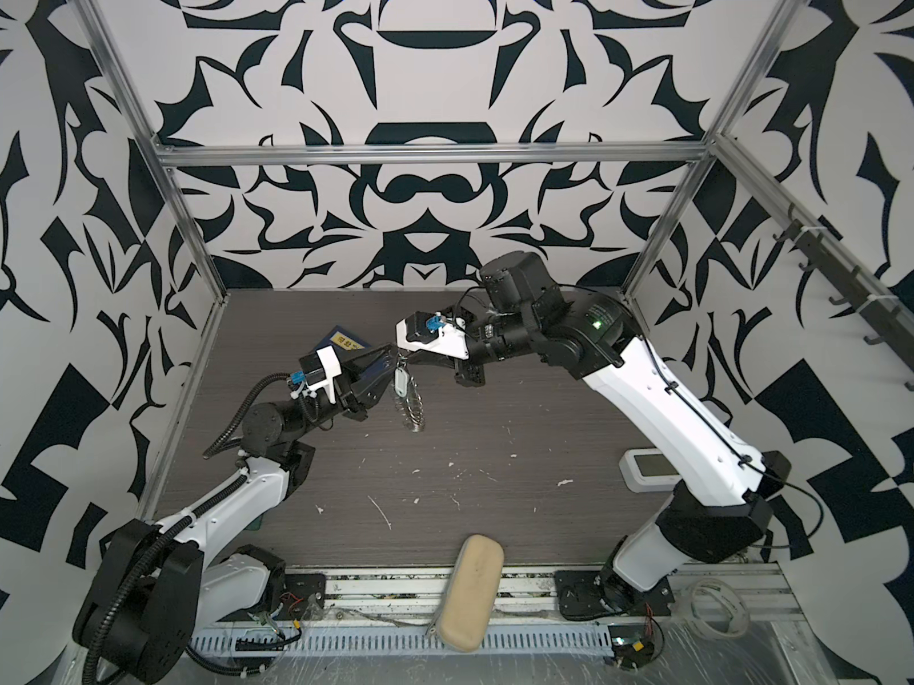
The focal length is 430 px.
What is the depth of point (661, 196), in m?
1.042
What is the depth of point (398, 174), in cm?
101.0
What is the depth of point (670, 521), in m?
0.473
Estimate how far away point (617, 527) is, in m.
0.828
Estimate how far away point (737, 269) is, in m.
0.881
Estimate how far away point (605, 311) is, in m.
0.448
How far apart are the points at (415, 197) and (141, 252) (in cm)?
61.9
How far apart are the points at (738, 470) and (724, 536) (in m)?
0.070
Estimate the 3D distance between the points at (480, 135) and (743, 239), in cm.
56.8
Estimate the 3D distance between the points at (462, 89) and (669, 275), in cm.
70.0
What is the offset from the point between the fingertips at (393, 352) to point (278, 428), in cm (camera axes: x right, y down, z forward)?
-14.4, 9.4, -8.0
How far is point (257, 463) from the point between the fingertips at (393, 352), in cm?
24.2
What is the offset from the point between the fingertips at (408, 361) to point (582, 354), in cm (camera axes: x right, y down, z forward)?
17.5, -1.7, -18.2
